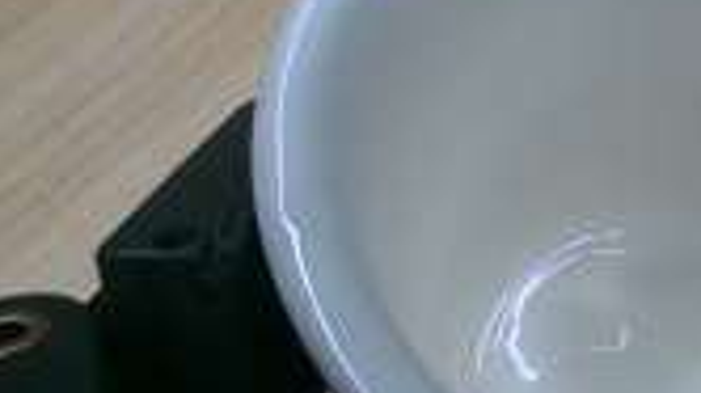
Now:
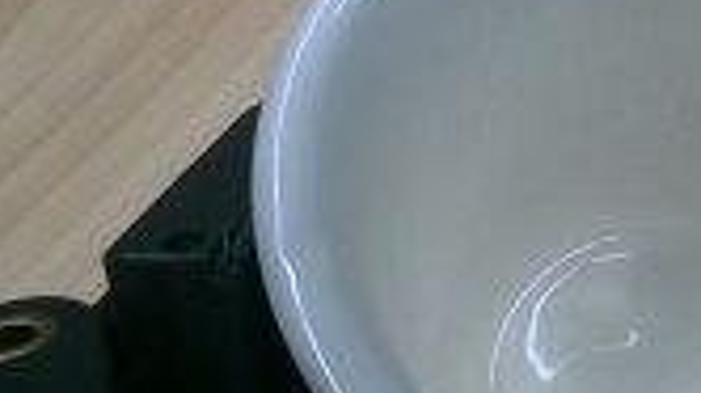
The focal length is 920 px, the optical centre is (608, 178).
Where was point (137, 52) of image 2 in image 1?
out of view
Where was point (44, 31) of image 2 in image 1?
out of view
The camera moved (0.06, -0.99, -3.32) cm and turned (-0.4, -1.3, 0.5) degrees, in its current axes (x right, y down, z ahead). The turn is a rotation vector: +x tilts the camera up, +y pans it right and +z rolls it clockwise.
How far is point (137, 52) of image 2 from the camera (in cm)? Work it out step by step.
Same point in image 1: out of view, so can't triangulate
Depth ~ 19.0 cm
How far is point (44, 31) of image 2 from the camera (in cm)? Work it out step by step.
Same point in image 1: out of view, so can't triangulate
Depth ~ 19.1 cm
